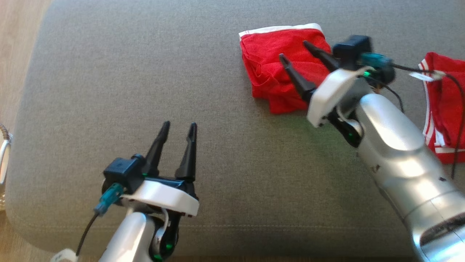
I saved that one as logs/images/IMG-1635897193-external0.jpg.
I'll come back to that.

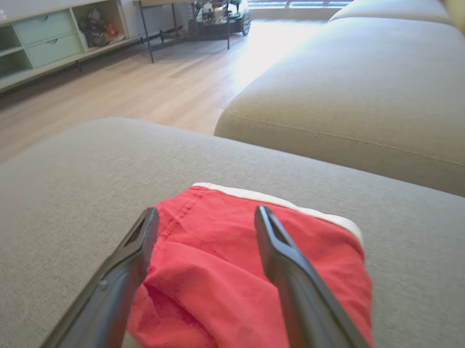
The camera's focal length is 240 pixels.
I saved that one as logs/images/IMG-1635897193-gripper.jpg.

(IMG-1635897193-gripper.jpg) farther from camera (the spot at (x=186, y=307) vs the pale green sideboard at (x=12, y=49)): The pale green sideboard at (x=12, y=49).
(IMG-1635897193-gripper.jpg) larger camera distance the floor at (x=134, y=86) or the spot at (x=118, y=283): The floor at (x=134, y=86).
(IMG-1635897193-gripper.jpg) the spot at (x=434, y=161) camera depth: 0.40 m.
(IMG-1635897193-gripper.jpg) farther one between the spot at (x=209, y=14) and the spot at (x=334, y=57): The spot at (x=209, y=14).
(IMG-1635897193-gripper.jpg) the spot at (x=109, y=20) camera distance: 2.01 m.
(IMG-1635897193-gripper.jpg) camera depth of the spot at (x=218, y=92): 1.43 m.
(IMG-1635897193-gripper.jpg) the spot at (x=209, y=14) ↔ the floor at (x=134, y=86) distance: 1.32 m.
